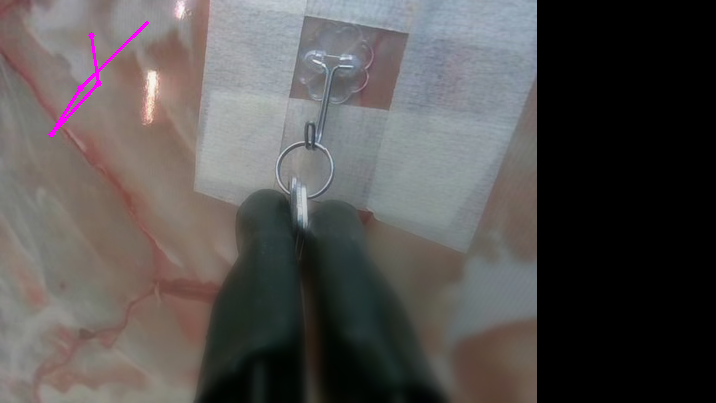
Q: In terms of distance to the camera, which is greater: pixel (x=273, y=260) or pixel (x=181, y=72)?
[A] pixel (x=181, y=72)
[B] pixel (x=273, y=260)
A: A
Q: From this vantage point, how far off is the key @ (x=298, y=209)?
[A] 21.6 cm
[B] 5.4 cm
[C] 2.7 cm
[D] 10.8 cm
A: D
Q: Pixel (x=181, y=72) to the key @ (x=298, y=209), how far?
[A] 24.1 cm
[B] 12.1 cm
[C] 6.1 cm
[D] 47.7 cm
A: C
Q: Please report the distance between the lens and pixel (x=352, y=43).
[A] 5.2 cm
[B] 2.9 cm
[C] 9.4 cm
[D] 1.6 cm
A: C
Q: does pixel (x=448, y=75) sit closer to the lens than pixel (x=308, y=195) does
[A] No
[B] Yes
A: B
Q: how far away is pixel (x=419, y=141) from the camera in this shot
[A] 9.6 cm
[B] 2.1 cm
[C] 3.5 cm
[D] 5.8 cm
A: A
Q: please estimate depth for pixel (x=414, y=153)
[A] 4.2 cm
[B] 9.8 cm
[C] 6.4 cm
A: B
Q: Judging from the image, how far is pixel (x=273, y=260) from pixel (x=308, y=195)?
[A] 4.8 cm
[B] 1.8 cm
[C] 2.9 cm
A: A
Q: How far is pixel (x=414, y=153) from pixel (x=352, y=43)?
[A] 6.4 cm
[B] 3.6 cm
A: B
